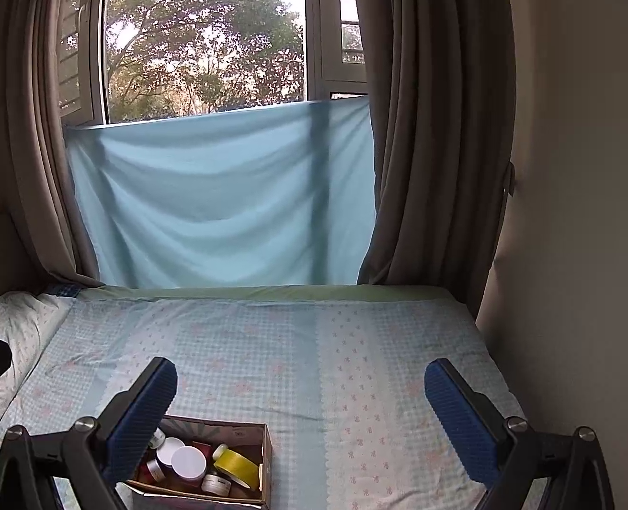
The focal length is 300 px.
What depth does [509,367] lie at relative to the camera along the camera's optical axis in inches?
31.59

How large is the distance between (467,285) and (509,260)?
20.9 centimetres

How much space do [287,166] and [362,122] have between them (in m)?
0.320

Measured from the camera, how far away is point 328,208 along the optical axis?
3.709 ft

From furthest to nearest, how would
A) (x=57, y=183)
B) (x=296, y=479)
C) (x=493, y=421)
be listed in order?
(x=57, y=183), (x=296, y=479), (x=493, y=421)

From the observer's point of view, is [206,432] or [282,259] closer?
[206,432]

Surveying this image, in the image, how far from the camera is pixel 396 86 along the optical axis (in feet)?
2.348

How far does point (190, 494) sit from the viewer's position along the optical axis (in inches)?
13.48

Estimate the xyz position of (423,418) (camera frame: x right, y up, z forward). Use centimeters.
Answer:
(26.7, -38.0, 58.1)

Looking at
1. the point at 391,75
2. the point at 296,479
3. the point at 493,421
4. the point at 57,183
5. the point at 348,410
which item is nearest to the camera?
the point at 493,421

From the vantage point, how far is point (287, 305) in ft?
3.073

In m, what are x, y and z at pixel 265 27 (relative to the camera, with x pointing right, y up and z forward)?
(-0.159, 0.837, 0.818)

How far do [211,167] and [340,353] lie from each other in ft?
2.627

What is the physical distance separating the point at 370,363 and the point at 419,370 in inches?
5.44

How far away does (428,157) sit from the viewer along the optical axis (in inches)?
31.29

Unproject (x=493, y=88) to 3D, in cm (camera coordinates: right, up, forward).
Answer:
(58.1, 54.5, 70.0)

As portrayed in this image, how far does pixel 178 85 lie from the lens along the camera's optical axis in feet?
2.946

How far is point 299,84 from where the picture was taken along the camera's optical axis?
0.938 m

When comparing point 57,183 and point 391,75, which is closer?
point 391,75

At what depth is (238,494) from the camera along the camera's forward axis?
1.384 feet

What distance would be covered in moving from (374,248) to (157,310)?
0.788m

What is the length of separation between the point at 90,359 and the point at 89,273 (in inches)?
23.41

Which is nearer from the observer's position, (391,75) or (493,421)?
(493,421)
